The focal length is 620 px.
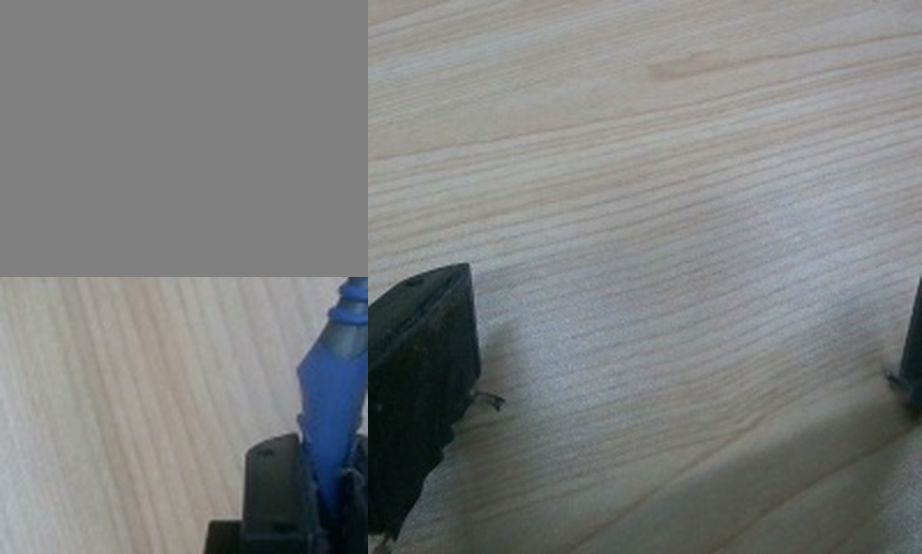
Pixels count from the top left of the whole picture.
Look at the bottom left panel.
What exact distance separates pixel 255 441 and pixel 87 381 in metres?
0.055

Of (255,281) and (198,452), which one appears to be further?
(255,281)

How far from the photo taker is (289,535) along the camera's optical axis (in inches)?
2.97

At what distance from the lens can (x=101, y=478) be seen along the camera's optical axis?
0.187 m

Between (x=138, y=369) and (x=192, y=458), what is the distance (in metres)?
0.033

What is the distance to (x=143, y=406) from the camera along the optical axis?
195 mm

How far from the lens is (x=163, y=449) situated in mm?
190

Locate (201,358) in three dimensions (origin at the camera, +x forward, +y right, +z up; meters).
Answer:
(0.201, 0.006, 0.018)

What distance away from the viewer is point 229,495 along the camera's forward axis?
0.609ft

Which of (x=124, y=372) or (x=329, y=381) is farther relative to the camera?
(x=124, y=372)

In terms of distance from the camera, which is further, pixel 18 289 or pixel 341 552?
pixel 18 289

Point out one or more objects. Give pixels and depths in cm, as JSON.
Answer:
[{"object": "blue-handled metal fork", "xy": [349, 335], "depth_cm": 9.0}]

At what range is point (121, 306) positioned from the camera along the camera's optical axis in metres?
0.206

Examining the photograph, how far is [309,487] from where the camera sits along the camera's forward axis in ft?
0.296

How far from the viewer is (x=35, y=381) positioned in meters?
0.197

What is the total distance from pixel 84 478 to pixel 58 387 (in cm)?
3.0

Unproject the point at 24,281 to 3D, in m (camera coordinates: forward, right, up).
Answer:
(0.209, -0.050, 0.042)
